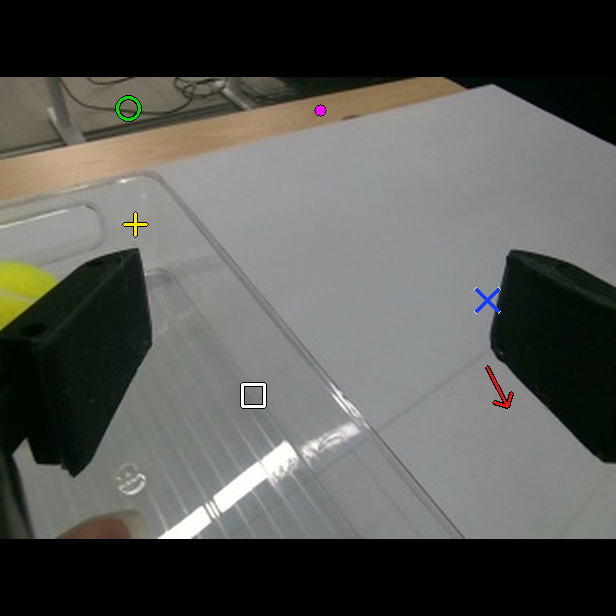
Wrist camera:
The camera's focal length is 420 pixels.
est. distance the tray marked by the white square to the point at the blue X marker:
192 mm
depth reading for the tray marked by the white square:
231 mm
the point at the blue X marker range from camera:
315 mm
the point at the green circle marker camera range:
1836 mm
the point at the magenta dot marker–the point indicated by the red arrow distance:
437 mm
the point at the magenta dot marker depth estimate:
540 mm
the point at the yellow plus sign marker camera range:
276 mm
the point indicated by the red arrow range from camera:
255 mm
